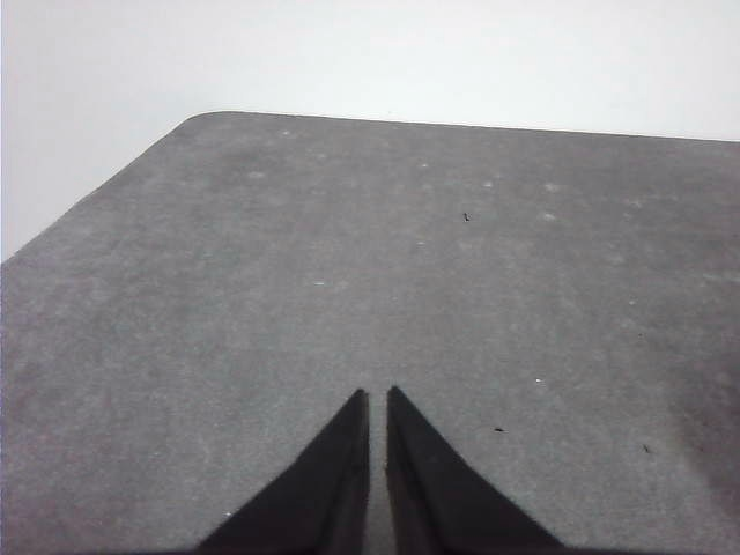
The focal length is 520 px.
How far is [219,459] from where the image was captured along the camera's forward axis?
0.807 ft

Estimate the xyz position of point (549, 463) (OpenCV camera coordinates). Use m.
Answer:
(0.081, 0.088, 0.251)

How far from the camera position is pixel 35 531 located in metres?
0.21

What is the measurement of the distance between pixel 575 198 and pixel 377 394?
13.16 inches

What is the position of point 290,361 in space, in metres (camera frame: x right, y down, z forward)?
(-0.051, 0.048, 0.303)

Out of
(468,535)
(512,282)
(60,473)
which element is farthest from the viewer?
(512,282)

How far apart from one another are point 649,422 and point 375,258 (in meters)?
0.21

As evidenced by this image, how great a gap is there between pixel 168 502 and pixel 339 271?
0.20 meters

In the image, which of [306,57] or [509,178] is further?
[306,57]

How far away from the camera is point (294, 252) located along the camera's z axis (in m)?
0.41

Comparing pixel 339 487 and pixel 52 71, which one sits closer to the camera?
pixel 339 487

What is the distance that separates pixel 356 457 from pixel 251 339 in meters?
0.24

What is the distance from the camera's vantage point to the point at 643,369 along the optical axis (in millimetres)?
310

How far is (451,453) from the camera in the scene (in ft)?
0.30

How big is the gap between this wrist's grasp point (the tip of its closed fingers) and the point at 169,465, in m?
0.16

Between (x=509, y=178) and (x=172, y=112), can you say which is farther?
(x=172, y=112)

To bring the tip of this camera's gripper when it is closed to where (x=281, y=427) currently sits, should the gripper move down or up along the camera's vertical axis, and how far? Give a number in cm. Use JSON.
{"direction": "down", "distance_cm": 4.5}

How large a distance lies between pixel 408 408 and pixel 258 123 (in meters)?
0.63

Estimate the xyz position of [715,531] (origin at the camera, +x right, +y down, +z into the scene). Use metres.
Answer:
(0.144, 0.109, 0.225)

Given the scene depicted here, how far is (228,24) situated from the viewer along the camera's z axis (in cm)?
64.7

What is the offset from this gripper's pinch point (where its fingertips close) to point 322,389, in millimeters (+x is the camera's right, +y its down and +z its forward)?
(-32, 31, 163)

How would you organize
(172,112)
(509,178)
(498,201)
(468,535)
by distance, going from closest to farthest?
(468,535), (498,201), (509,178), (172,112)

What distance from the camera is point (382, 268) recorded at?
392 mm

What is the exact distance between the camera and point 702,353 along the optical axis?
1.067 ft

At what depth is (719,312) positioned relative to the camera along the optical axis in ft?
1.19

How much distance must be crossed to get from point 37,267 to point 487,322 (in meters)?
0.32

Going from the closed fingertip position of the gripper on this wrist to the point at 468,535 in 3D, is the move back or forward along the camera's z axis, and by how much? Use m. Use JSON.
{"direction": "back", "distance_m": 0.054}
